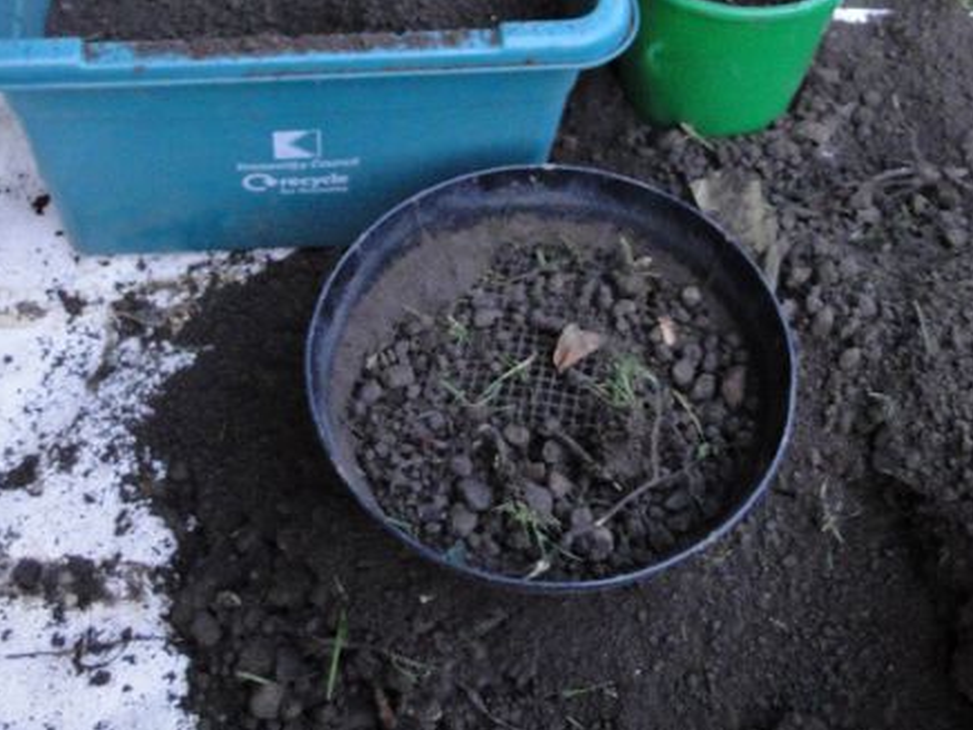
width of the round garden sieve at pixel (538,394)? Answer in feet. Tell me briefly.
Looks like 1.2 feet.
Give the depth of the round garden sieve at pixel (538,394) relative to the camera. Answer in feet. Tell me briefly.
About 4.3 feet.
